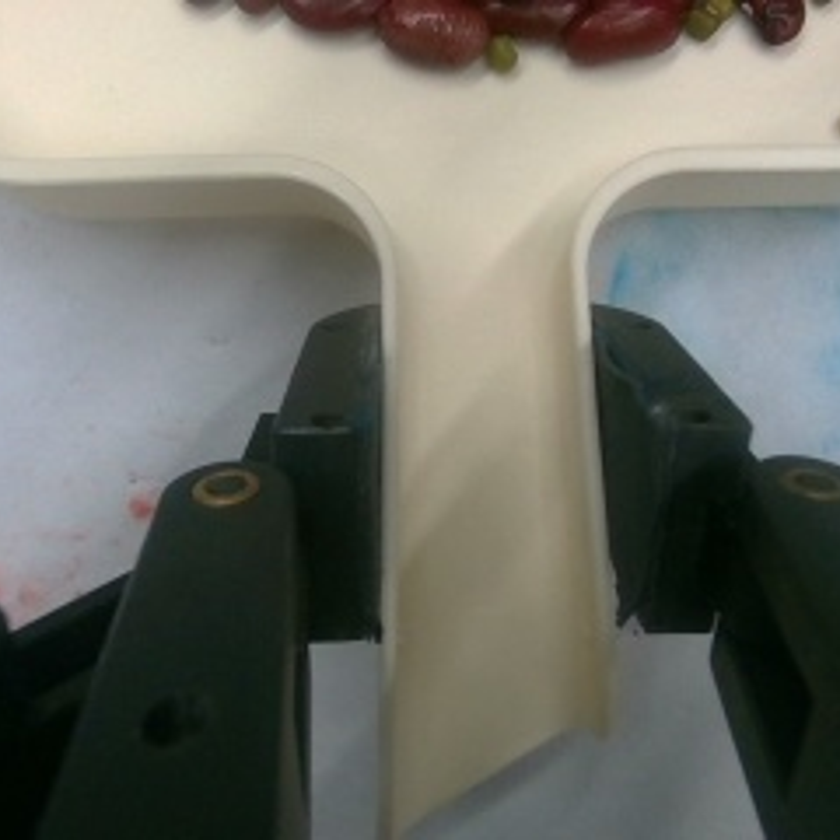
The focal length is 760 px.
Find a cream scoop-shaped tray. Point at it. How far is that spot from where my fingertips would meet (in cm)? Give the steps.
Where the fingertips would meet: at (475, 387), depth ≈ 10.8 cm
Cream scoop-shaped tray: at (148, 106), depth ≈ 10.9 cm
Ahead = object depth - fingertip depth = 10.9 - 10.8 = 0.1 cm
Right of the fingertips ≈ -4.7 cm
Down from the fingertips ≈ -4.1 cm
Total distance = sqrt(ahead^2 + right^2 + down^2) = sqrt(0.1^2 + (-4.7)^2 + (-4.1)^2) = 6.2 cm
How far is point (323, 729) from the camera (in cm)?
11.4
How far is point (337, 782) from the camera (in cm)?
11.4
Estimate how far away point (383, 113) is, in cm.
10.9
